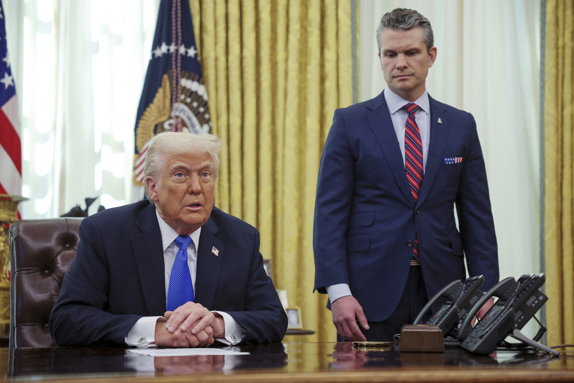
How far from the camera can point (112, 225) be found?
5.43 feet

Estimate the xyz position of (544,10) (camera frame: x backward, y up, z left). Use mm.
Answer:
(-3812, 1240, -1764)

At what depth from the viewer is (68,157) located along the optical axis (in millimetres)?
3604

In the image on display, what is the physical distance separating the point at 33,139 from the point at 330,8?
83.2 inches

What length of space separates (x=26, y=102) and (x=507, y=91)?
323cm

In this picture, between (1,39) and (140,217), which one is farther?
(1,39)

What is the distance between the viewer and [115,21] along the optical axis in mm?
3707

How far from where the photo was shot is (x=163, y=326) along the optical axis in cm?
139

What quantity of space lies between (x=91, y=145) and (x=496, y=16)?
115 inches

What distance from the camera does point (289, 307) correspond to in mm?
3258

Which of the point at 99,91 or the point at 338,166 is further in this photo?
the point at 99,91

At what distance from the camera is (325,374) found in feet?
2.55

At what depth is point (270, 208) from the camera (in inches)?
141

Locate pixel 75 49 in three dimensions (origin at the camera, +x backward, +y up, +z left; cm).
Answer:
(-366, 94, 139)

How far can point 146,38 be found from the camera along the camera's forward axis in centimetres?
377

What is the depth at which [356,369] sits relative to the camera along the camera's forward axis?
2.70ft

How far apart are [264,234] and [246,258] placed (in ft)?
6.03

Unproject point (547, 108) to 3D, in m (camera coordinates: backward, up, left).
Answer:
(-3.74, 0.56, -1.76)

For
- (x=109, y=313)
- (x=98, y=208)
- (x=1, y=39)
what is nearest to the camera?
(x=109, y=313)

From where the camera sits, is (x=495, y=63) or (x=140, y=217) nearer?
(x=140, y=217)

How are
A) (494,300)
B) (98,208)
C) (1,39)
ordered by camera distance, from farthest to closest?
1. (1,39)
2. (98,208)
3. (494,300)

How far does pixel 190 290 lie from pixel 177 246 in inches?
6.1

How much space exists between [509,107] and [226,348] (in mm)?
3230
